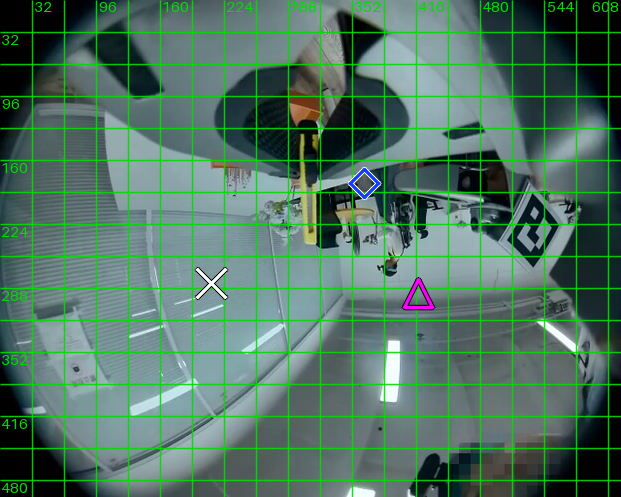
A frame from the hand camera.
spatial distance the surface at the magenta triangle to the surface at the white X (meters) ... 3.98
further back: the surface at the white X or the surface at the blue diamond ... surface at the blue diamond
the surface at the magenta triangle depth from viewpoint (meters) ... 2.97
